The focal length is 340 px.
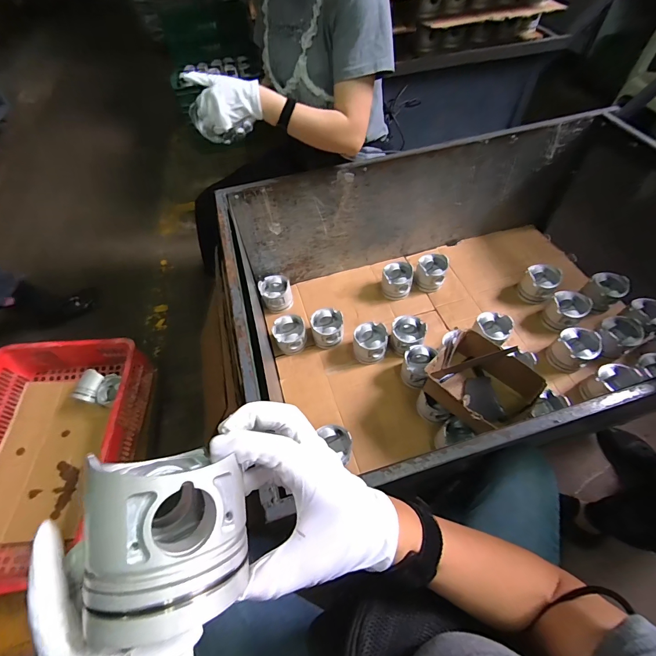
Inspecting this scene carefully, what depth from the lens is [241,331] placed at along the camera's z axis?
1.933ft

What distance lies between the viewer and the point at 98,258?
4.736 feet

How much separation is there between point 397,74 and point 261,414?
1477mm

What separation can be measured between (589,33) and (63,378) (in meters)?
3.055

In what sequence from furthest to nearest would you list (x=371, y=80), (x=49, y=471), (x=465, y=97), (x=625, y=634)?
1. (x=465, y=97)
2. (x=49, y=471)
3. (x=371, y=80)
4. (x=625, y=634)

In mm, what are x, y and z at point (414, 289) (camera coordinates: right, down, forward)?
(271, -119, 1074)

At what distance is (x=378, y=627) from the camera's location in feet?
0.937

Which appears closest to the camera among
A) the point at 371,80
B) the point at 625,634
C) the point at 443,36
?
the point at 625,634

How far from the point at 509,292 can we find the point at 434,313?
23.1cm

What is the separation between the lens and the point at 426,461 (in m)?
0.456

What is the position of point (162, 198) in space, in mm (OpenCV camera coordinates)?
(-998, -782, 2059)

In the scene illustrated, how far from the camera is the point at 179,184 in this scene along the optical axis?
2112mm

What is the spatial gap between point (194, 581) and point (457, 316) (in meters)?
0.942

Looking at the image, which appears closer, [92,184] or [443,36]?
[443,36]

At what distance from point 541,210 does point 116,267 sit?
1657 mm

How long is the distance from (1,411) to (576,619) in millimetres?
1381

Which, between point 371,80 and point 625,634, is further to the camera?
point 371,80

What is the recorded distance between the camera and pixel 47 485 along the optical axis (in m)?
0.961

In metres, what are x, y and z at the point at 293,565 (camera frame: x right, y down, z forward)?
(-0.023, 0.158, 0.228)

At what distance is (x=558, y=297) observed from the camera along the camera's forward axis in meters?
0.930

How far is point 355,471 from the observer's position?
2.571ft

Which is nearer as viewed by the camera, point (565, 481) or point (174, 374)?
point (565, 481)

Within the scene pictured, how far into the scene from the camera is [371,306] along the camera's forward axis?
1055 mm
